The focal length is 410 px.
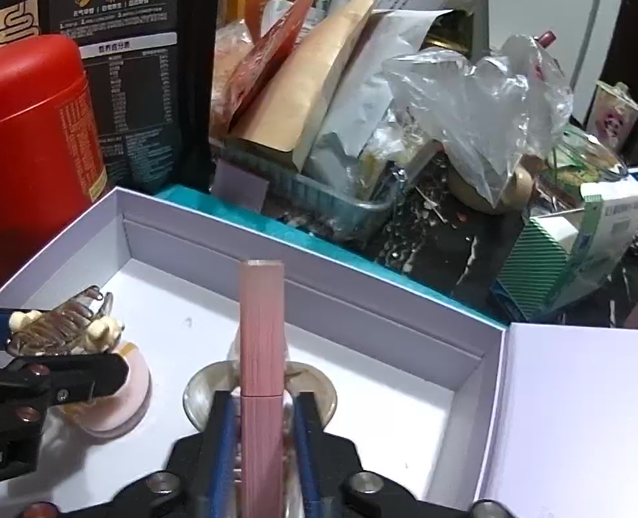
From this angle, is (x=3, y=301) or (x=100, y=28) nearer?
(x=3, y=301)

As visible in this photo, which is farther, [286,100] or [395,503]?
[286,100]

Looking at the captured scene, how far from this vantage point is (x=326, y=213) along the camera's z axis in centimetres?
28.3

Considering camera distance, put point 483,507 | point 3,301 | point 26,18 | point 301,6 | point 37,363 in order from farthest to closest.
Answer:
point 301,6 > point 26,18 > point 3,301 > point 37,363 > point 483,507

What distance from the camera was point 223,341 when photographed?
210 mm

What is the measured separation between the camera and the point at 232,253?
0.21 meters

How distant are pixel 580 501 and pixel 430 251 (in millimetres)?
229

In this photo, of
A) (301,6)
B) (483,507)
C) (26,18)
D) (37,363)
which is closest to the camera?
(483,507)

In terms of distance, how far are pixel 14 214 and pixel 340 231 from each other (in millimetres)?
208

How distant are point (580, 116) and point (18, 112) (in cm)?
89.7

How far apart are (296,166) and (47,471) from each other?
23.0 cm

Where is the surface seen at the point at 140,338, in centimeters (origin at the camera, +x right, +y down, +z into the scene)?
(-9.7, 4.3, 20.3)

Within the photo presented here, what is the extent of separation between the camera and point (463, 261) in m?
0.31

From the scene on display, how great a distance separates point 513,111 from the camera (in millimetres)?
236

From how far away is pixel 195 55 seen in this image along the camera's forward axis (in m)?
0.24

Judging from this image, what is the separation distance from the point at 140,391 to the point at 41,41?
18.5cm

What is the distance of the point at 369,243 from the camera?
11.93 inches

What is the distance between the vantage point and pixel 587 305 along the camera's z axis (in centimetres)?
29.6

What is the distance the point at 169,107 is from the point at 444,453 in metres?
0.27

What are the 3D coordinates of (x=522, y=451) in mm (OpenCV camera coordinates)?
(76, 65, 120)

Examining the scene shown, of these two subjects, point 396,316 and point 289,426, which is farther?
point 396,316

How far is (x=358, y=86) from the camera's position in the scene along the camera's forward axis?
0.856 feet

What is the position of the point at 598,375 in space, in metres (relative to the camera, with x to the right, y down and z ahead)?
(0.116, 0.043, 0.131)
